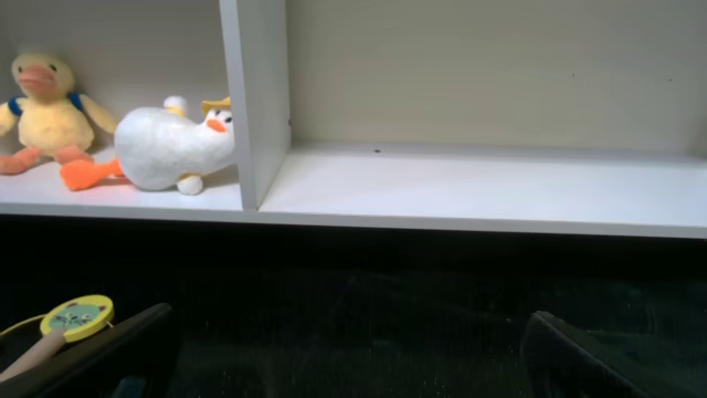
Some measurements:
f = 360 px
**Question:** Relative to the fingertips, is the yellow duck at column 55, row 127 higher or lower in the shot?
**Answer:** Higher.

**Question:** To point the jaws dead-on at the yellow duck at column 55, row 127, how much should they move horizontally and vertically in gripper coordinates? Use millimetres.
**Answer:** 315mm left, 35mm down.

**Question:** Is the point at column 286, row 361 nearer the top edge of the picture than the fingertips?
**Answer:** No.

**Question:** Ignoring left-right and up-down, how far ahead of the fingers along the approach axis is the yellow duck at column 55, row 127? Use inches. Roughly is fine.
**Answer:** Approx. 11in.

